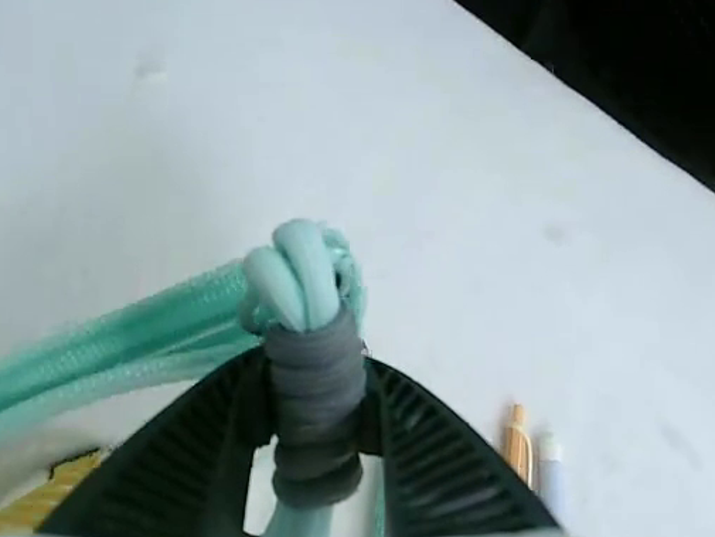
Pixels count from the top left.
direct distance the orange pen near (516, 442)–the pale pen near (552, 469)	25 mm
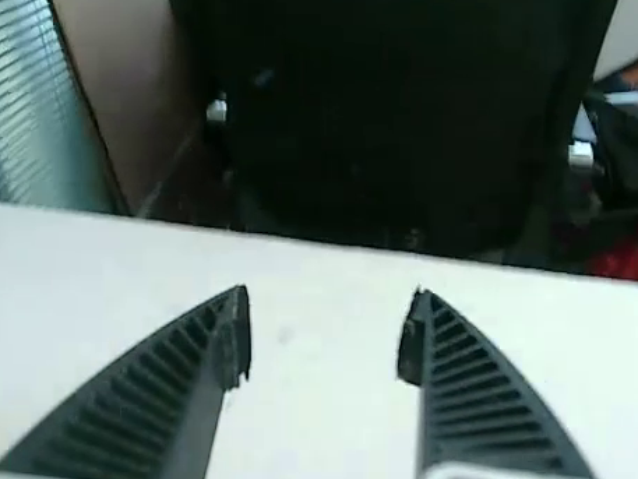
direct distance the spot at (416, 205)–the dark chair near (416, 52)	203 mm
